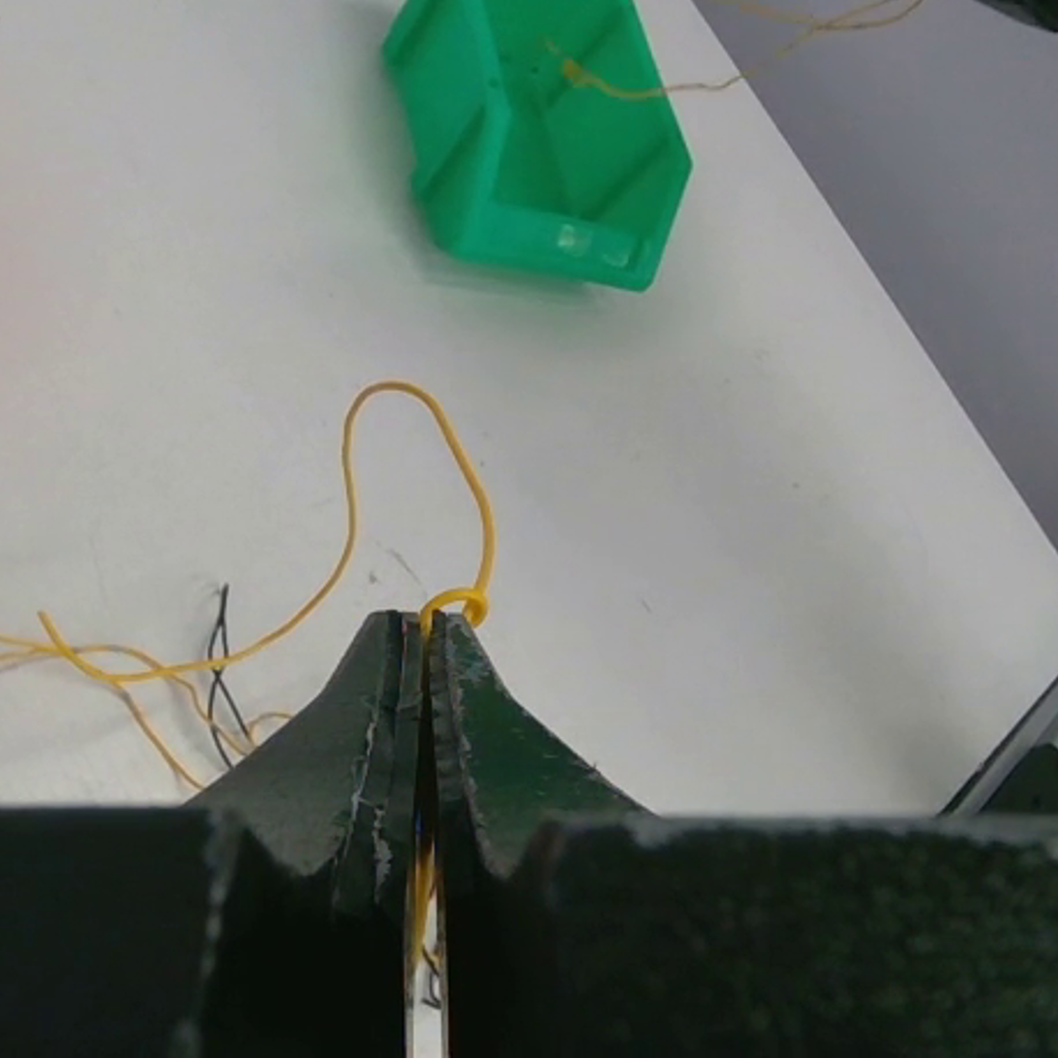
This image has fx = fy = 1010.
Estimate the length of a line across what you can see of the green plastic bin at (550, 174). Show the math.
Real size ~ 13.3 cm
Edges: (410, 120), (675, 120)
Apparent size = 675 - 410 = 265 px
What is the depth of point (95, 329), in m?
0.386
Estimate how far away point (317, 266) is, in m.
0.455
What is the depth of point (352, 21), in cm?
54.0
